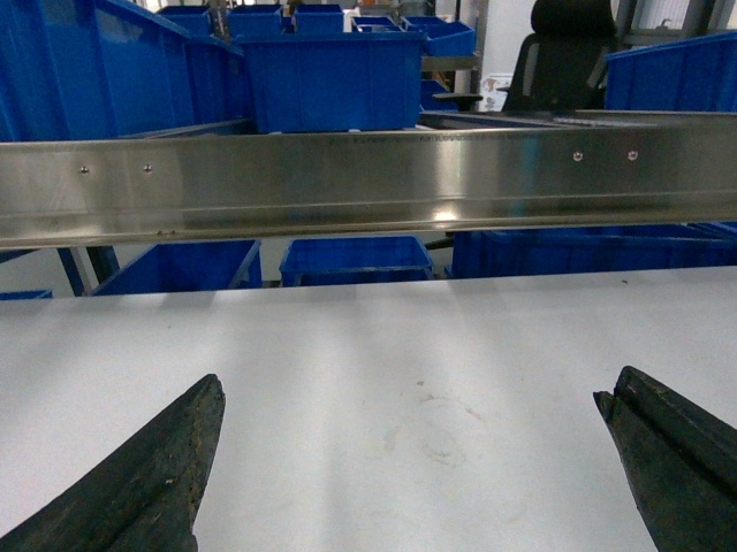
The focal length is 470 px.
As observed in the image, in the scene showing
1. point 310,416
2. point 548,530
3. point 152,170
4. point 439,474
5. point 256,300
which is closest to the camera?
point 548,530

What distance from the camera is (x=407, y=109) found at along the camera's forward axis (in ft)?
2.922

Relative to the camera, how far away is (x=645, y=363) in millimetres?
424

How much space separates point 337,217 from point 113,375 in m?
0.253

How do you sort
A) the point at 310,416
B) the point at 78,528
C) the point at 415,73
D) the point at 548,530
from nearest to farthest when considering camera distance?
the point at 78,528 → the point at 548,530 → the point at 310,416 → the point at 415,73

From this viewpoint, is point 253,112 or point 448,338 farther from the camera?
point 253,112

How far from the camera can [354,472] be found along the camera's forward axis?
32.5cm

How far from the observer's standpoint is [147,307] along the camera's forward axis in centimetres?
51.1

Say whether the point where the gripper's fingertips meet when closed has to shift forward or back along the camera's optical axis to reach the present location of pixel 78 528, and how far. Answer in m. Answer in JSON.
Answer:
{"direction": "back", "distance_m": 0.039}

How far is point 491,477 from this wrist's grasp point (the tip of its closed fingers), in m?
0.254

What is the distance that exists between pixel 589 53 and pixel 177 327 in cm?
161.3

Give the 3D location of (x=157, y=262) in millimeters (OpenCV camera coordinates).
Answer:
(-664, -73, 1387)

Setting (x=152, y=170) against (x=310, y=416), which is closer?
(x=310, y=416)

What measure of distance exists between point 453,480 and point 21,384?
380mm

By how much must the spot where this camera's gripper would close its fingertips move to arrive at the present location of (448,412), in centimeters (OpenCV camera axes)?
(4.7, 7.8, 27.2)

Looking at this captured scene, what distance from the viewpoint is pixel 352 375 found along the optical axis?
0.412 m

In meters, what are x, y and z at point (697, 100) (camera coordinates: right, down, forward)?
(0.669, -0.395, 0.974)

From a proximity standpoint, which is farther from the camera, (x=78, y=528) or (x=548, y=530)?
(x=548, y=530)

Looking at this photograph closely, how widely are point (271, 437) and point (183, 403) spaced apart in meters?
0.284

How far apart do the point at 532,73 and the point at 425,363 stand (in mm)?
1632

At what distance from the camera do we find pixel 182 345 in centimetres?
45.2

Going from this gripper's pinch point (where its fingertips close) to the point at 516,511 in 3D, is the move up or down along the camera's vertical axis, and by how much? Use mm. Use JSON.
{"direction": "down", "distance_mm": 122}

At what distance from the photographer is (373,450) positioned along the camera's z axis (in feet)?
1.118

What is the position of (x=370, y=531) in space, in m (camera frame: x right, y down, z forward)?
(-0.006, 0.152, 0.287)

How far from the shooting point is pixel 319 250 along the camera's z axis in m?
1.435

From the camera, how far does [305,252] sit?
4.728 ft

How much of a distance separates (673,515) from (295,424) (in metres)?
0.311
